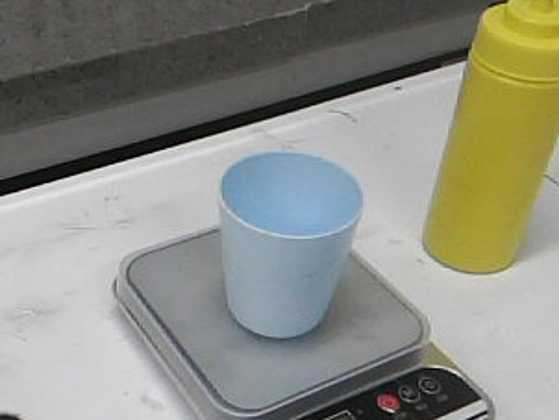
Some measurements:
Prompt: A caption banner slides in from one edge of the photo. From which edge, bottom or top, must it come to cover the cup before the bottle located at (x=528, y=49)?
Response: bottom

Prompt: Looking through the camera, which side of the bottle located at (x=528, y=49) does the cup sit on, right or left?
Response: left

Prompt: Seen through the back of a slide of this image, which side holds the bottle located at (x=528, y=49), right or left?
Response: left

